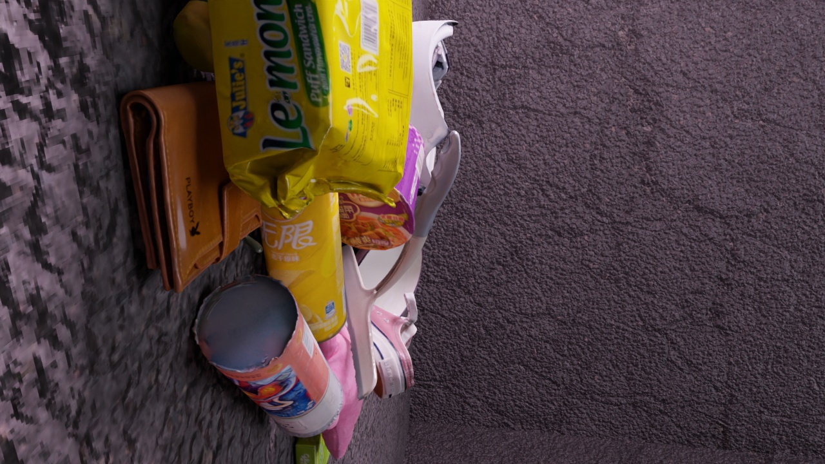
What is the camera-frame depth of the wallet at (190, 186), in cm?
35.9
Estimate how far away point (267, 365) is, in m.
0.442
